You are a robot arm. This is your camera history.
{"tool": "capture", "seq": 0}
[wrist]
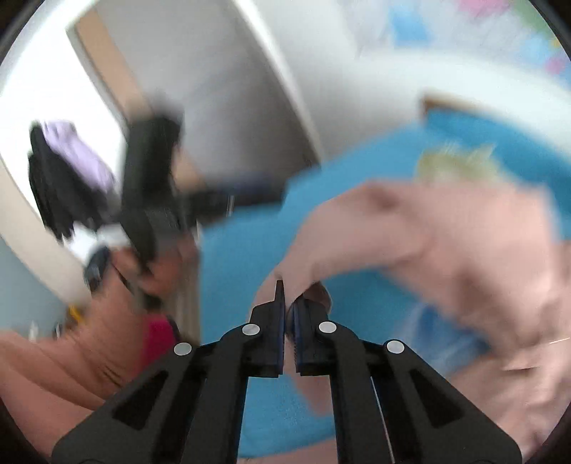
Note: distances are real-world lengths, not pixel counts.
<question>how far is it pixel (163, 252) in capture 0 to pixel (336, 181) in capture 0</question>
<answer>29.2 cm.</answer>
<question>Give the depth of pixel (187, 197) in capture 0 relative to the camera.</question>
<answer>14.2 cm.</answer>
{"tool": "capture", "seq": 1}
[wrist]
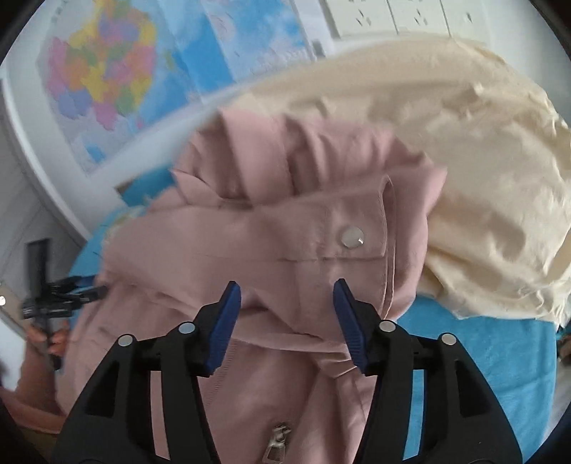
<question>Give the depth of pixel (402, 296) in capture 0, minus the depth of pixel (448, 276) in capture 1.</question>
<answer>8.2 cm.</answer>
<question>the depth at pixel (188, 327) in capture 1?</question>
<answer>7.2 cm.</answer>
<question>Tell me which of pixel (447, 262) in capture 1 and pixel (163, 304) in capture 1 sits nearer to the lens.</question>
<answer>Pixel (447, 262) in capture 1.</answer>
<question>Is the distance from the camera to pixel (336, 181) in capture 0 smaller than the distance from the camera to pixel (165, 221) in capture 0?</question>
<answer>No.</answer>
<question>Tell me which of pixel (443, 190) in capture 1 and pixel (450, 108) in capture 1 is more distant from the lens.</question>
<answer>Pixel (450, 108) in capture 1.</answer>
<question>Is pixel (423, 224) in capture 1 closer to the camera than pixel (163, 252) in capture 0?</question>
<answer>Yes.</answer>
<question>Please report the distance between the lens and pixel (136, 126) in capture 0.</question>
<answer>11.9 cm.</answer>
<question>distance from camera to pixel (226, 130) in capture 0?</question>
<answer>120.8 cm.</answer>
